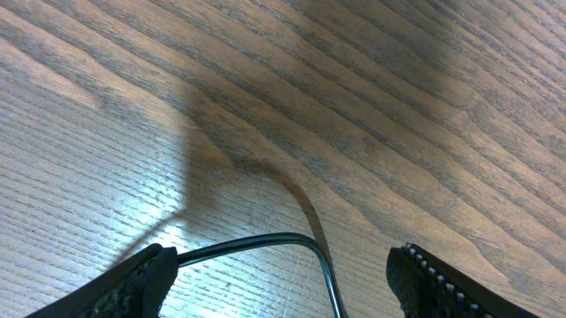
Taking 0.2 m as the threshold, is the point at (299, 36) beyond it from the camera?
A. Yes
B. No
B. No
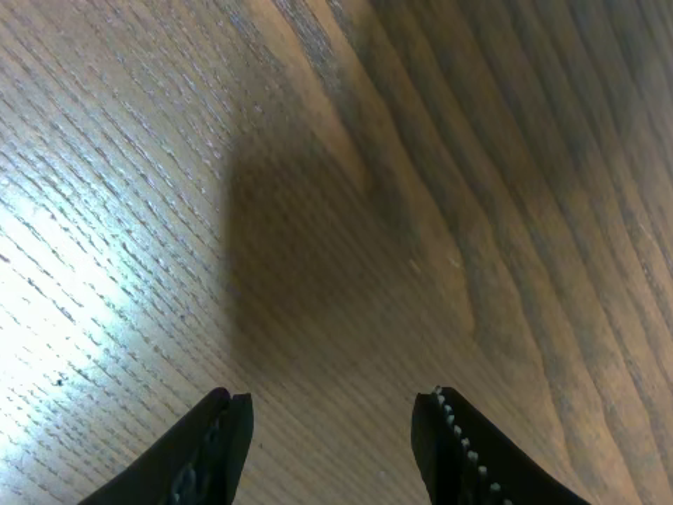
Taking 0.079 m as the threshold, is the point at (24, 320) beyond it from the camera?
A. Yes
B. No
A. Yes
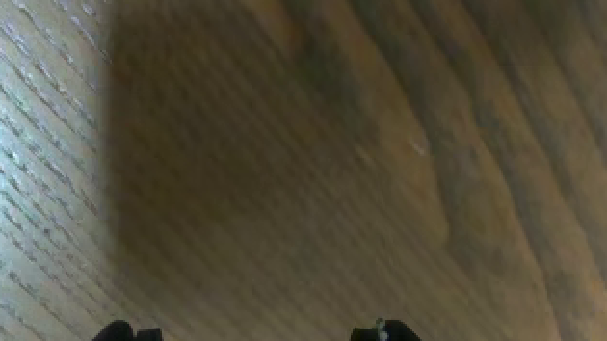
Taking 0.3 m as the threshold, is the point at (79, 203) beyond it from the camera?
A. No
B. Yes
A. No
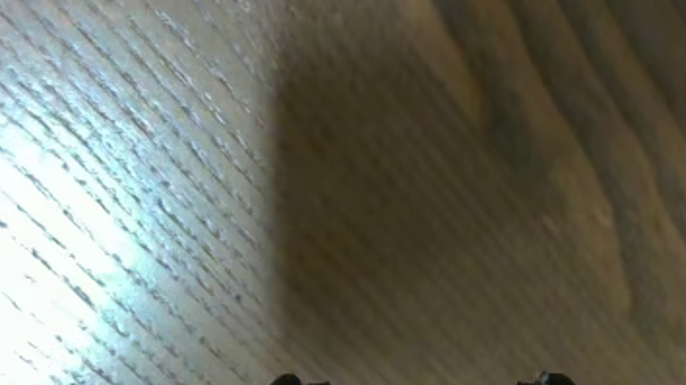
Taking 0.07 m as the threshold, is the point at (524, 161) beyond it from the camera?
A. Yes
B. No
A. Yes
